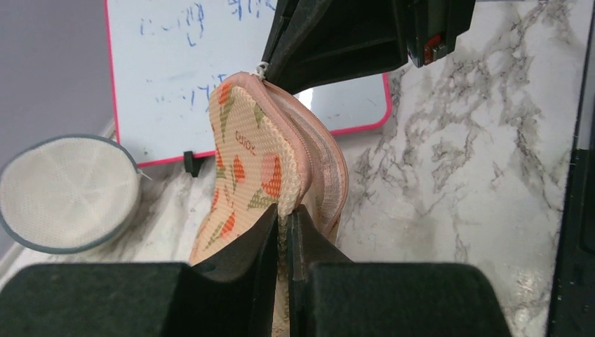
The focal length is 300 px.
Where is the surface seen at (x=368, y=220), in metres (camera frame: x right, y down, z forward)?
(0.078, 0.055, 0.352)

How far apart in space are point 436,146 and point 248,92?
28.8cm

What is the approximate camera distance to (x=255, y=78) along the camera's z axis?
0.157 meters

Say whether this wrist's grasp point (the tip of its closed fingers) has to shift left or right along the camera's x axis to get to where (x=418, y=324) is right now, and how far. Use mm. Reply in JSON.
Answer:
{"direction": "right", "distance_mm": 19}

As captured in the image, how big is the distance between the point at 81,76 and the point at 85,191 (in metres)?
0.289

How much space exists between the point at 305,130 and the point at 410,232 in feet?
0.777

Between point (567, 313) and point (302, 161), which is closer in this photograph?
point (302, 161)

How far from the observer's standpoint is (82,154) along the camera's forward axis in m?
0.416

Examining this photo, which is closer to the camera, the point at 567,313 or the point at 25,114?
the point at 567,313

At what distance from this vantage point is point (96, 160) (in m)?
0.419

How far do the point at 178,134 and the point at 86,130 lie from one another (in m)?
0.286

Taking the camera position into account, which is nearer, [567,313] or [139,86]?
[567,313]

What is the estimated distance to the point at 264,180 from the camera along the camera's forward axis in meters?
0.155

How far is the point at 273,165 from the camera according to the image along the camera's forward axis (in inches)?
5.71

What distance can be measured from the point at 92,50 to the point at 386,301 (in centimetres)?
72.1

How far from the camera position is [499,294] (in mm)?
278

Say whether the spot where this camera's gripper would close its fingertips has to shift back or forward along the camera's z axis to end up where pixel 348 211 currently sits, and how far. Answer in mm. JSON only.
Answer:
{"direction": "forward", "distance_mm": 215}

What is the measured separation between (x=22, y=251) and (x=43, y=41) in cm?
35.9

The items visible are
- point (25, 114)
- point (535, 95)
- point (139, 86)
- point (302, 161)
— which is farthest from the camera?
point (25, 114)

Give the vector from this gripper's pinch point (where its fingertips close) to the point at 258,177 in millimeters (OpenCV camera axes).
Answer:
(-15, -16, 11)

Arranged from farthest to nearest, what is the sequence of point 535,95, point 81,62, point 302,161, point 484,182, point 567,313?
point 81,62 → point 535,95 → point 484,182 → point 567,313 → point 302,161

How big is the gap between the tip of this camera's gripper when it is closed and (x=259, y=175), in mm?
24

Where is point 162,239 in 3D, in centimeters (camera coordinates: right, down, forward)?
(-19.7, 9.5, 43.1)

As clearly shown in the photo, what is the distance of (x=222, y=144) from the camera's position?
7.64 inches

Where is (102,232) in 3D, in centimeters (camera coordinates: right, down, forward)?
(-25.6, 7.8, 38.8)

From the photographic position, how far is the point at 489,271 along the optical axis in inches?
11.39

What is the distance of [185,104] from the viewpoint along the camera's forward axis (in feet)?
1.470
